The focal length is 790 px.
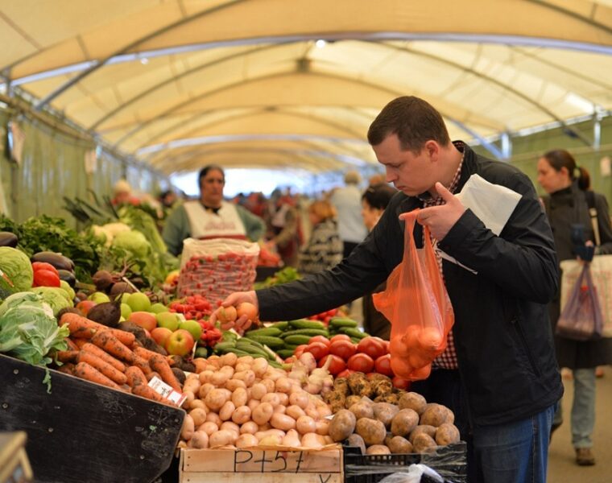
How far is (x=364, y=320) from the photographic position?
17.2 ft

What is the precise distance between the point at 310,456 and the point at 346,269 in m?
0.92

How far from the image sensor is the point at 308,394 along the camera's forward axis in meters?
3.14

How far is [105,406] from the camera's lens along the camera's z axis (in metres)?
2.56

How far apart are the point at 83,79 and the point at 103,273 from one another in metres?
7.03

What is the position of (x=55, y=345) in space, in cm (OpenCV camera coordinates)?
(-87, 36, 275)

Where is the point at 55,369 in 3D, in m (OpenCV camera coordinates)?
(-0.89, 0.45, 2.79)

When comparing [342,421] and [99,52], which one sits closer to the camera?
[342,421]

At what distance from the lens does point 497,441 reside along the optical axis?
2695mm

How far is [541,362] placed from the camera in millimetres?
2666

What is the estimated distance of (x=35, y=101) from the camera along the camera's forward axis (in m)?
9.94

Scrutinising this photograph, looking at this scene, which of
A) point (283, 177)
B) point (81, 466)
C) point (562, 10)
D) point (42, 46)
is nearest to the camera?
point (81, 466)

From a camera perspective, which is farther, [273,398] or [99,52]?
[99,52]

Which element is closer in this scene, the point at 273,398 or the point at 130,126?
the point at 273,398

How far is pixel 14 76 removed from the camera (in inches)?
323

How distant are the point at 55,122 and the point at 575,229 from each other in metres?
6.91

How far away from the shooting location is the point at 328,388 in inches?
129

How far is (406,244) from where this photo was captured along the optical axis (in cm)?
290

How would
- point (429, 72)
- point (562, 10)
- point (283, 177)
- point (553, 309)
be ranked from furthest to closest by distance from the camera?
1. point (283, 177)
2. point (429, 72)
3. point (562, 10)
4. point (553, 309)

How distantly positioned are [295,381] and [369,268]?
1.80ft

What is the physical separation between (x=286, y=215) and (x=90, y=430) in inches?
479

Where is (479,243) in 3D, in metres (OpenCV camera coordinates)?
(0.54, 0.01, 2.48)

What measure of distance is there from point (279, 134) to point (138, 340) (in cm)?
2346
